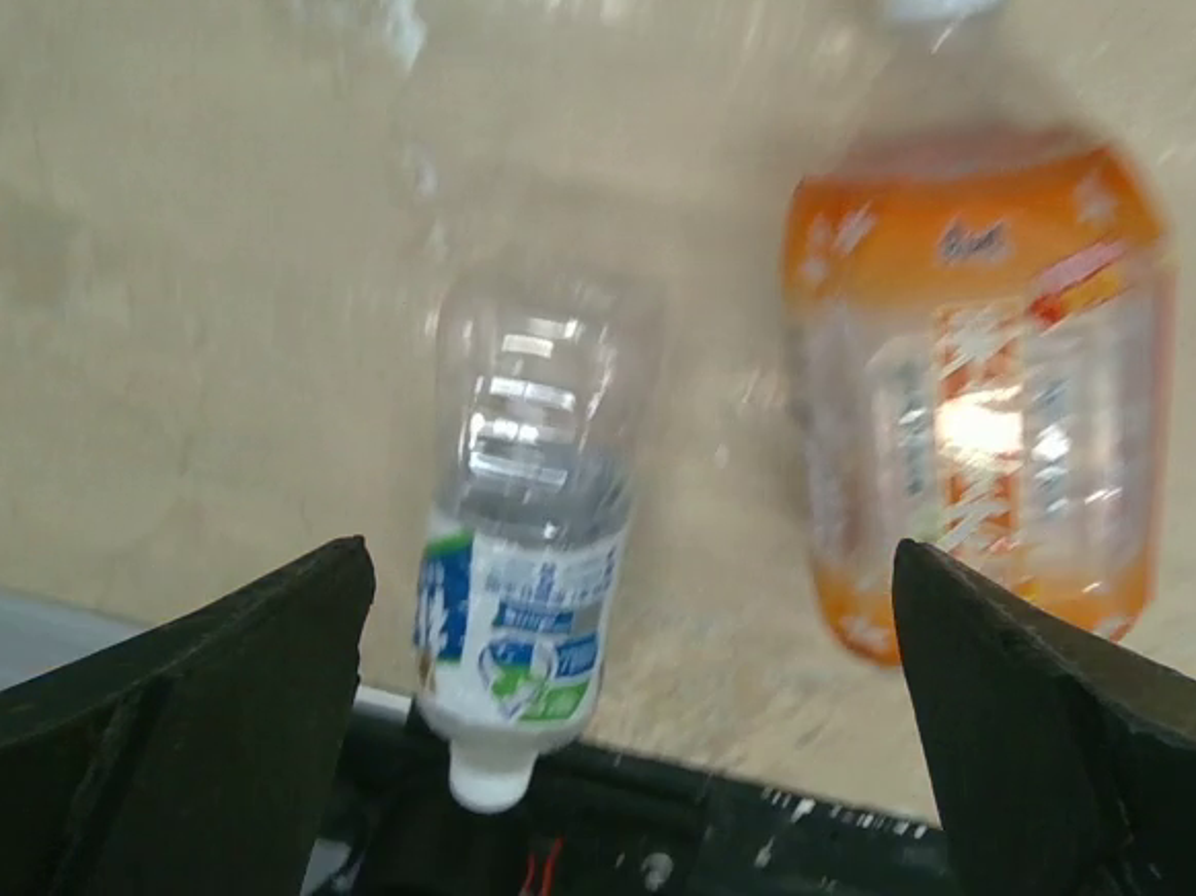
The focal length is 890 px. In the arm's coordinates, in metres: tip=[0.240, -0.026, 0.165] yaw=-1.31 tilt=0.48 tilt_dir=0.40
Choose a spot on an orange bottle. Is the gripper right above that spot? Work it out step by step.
Orange bottle: pixel (977, 383)
Going straight down, the gripper lands at: (686, 314)
Gap right in the image: about 0.077 m
Gap up in the image: about 0.004 m
Image right, in the arm's axes = (cos(yaw), sin(yaw)) = (cos(-1.31), sin(-1.31)) = (0.258, -0.966)
Image up, in the arm's axes = (-sin(yaw), cos(yaw)) = (0.966, 0.258)
Move = gap right * image right + gap up * image up = 0.077 * (0.258, -0.966) + 0.004 * (0.966, 0.258) = (0.024, -0.073) m
Goal = tip + move = (0.240, -0.026) + (0.024, -0.073) = (0.264, -0.099) m
Distance to move = sqrt(0.024^2 + (-0.073)^2) = 0.077 m
Lined up (within 0.02 m)? 0.077 >= 0.02, so no
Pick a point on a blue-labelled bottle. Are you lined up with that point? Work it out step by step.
Blue-labelled bottle: pixel (529, 506)
Going straight down, the gripper lands at: (686, 314)
Gap right in the image: about -0.040 m
Gap up in the image: about -0.040 m
Image right, in the arm's axes = (cos(yaw), sin(yaw)) = (cos(-1.31), sin(-1.31)) = (0.258, -0.966)
Image up, in the arm's axes = (-sin(yaw), cos(yaw)) = (0.966, 0.258)
Move = gap right * image right + gap up * image up = -0.040 * (0.258, -0.966) + (-0.040) * (0.966, 0.258) = (-0.049, 0.028) m
Goal = tip + move = (0.240, -0.026) + (-0.049, 0.028) = (0.191, 0.002) m
Distance to move = sqrt((-0.049)^2 + 0.028^2) = 0.056 m
Lined up (within 0.02 m)? 0.056 >= 0.02, so no
